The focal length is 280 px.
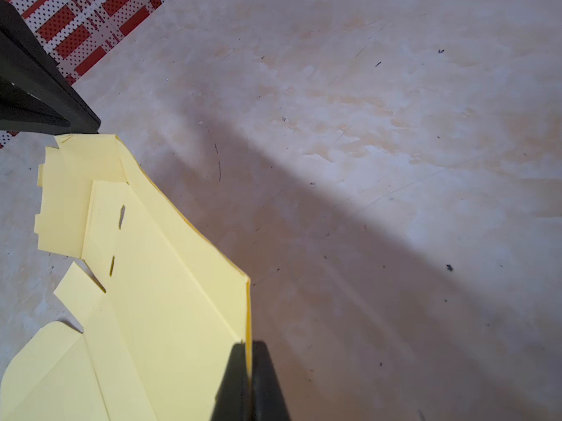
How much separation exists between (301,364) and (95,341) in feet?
0.558

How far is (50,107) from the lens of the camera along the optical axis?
17.2cm

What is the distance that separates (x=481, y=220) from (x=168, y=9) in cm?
53.7

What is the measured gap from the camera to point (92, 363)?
0.212 metres

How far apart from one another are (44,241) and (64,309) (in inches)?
2.77

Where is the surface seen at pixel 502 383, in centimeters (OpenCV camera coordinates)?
(10.7, 7.9, 15.7)

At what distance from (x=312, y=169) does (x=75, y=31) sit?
0.539 m

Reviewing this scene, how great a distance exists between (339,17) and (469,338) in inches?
11.89

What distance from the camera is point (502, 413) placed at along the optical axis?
0.501 ft

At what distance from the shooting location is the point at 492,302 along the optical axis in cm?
17.2

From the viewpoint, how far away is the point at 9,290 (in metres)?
0.283

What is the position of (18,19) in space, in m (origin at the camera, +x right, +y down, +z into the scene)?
(-0.156, -0.107, 0.145)

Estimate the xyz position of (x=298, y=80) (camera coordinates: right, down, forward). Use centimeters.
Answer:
(1.6, -12.4, 29.0)

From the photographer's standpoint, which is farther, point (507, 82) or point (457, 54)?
point (457, 54)

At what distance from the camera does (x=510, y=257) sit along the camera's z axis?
0.587 feet

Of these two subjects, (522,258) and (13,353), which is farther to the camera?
(13,353)

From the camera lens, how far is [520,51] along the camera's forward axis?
234 mm

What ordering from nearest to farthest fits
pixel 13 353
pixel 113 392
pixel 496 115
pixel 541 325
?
pixel 541 325 → pixel 113 392 → pixel 496 115 → pixel 13 353

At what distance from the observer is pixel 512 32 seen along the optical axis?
24.3 cm

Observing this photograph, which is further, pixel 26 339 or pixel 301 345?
pixel 26 339

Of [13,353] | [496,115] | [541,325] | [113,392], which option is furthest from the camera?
[13,353]

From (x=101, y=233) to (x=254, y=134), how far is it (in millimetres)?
165

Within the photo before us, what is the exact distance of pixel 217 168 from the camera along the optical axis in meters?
0.270
